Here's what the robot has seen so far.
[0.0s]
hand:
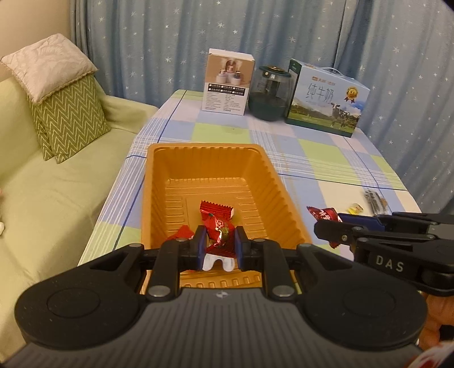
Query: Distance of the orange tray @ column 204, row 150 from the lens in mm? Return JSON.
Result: {"result_mm": 379}
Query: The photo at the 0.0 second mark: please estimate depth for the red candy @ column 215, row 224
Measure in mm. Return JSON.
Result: {"result_mm": 155}
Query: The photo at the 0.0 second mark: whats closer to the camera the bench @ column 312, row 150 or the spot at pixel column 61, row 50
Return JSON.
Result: {"result": "bench @ column 312, row 150"}
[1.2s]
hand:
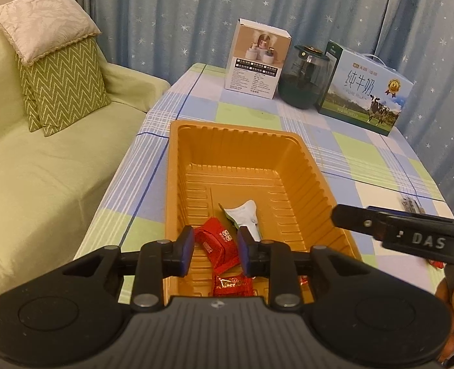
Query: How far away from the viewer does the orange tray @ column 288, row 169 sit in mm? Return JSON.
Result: {"result_mm": 389}
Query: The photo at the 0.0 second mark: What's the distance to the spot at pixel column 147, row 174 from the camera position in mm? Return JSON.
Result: {"result_mm": 304}
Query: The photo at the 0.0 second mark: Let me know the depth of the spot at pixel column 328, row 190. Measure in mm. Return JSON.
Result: {"result_mm": 438}
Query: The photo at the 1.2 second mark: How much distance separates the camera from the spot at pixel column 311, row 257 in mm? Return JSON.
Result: {"result_mm": 93}
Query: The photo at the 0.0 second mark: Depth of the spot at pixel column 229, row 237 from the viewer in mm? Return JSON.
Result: {"result_mm": 144}
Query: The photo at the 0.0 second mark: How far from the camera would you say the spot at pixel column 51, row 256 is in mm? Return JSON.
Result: {"result_mm": 537}
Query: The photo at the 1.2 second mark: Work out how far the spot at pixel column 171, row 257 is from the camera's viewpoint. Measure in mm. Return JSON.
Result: {"result_mm": 98}
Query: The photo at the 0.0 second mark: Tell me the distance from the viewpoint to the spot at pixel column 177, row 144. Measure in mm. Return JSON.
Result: {"result_mm": 370}
